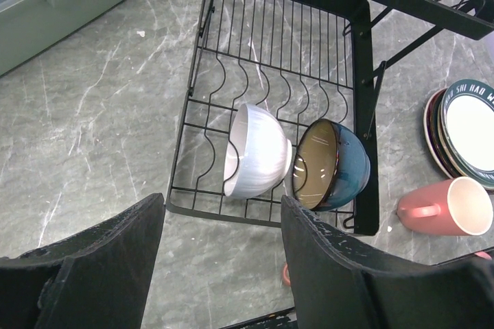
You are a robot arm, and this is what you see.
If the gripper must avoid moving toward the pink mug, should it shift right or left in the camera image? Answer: left
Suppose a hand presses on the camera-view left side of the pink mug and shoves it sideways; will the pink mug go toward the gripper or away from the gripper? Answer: away from the gripper
